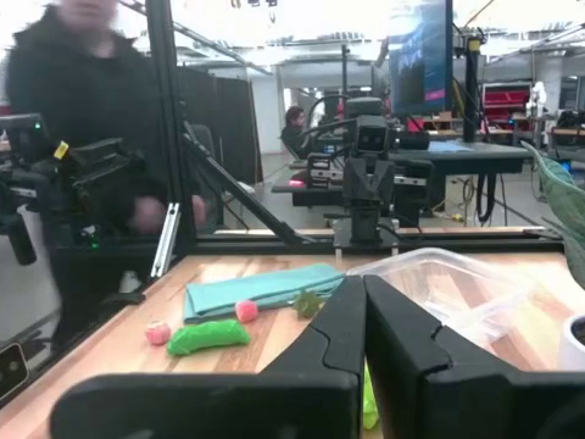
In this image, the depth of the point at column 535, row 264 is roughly 65.5 centimeters.
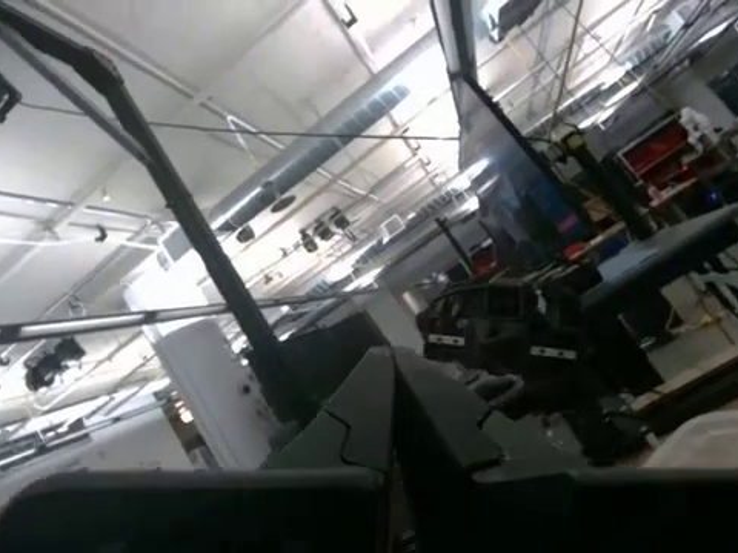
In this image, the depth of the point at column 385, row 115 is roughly 373.9 centimeters.
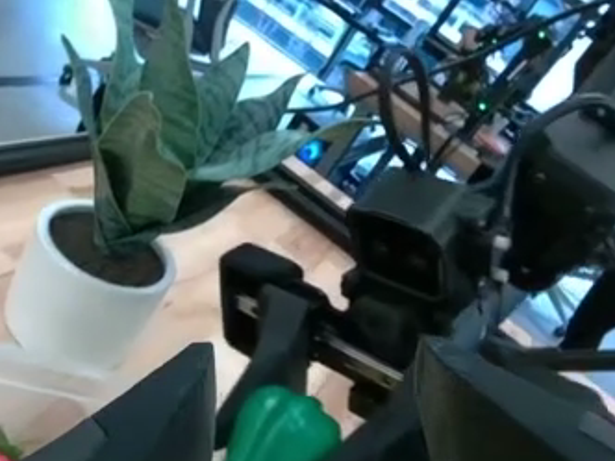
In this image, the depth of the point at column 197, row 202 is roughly 34.1 centimeters.
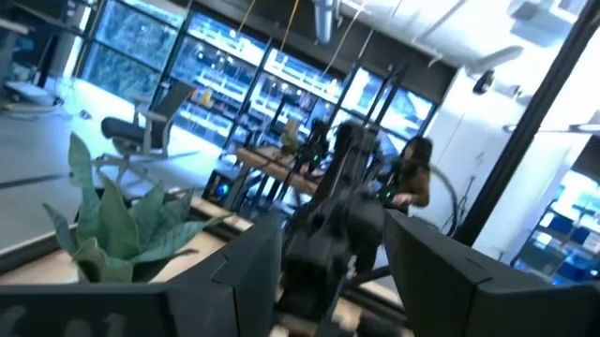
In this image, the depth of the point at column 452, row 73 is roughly 447.4 centimeters.
